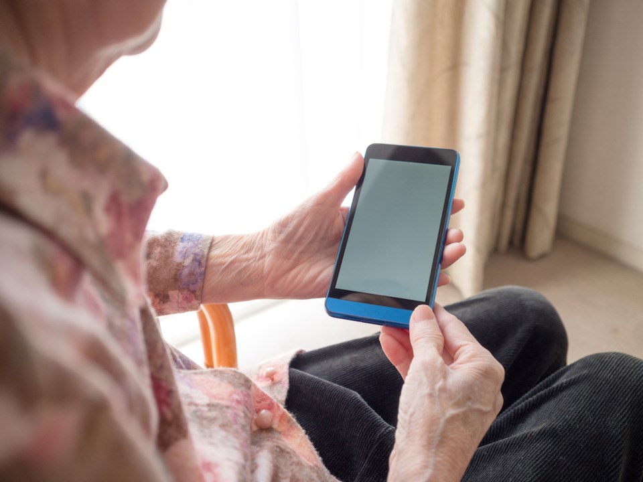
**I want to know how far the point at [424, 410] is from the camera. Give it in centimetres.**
40.9 centimeters.

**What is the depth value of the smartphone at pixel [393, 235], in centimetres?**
51.9 centimeters.

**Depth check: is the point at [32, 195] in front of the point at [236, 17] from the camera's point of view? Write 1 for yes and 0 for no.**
1

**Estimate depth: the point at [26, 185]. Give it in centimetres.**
28.6 centimeters.

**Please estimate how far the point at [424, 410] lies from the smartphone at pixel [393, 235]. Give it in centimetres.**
15.0 centimeters.

